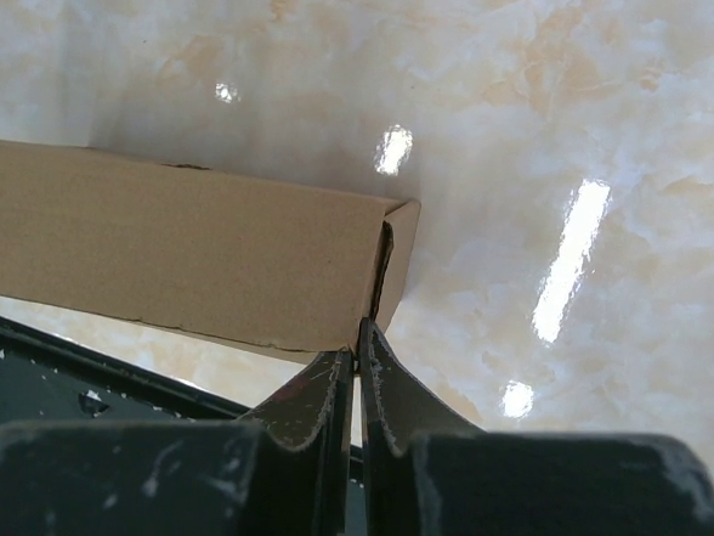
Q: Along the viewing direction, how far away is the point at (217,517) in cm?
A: Roughly 3.0 cm.
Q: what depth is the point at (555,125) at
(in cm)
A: Roughly 20.8 cm.
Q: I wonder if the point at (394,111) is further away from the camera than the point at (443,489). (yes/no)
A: Yes.
